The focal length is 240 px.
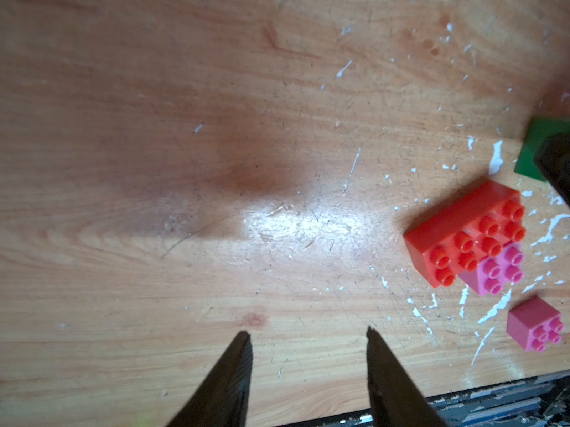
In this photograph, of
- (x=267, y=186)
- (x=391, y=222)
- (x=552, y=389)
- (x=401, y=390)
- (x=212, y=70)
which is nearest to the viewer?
(x=401, y=390)

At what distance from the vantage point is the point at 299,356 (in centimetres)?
17.4

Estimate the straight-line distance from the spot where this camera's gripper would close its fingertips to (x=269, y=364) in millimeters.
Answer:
93

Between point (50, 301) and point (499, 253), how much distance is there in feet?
0.780

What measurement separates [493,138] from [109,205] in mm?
198

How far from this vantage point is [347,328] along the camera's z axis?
171 mm

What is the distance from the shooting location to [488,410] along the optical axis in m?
0.292

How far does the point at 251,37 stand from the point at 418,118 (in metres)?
0.085

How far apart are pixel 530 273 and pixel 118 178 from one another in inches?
11.49

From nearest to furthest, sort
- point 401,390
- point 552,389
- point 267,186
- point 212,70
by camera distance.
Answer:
point 401,390 → point 212,70 → point 267,186 → point 552,389

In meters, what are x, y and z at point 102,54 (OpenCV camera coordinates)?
(-0.063, -0.052, 0.087)

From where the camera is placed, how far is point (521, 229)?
12.6 cm

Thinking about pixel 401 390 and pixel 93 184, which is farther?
pixel 93 184

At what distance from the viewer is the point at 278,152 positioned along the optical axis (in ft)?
0.363

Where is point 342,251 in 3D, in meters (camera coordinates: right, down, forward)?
(0.035, 0.021, 0.141)

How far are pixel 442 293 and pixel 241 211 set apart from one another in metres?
0.163

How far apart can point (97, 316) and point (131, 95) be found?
0.105 meters

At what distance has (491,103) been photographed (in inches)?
4.59

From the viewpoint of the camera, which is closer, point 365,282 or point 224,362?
point 224,362

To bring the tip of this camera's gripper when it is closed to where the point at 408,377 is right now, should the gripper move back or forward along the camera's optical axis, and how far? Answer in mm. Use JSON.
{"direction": "back", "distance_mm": 27}

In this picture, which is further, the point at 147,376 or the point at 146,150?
the point at 147,376

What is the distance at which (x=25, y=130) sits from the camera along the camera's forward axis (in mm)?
94

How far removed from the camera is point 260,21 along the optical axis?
8.9 cm

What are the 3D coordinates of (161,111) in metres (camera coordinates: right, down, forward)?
(-0.048, -0.038, 0.097)

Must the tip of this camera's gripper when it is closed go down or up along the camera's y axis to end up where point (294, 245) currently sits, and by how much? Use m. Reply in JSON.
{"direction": "up", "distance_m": 0.031}

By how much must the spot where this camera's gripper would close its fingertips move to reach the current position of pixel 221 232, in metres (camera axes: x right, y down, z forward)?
(-0.040, -0.039, 0.027)

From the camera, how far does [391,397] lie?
0.065m
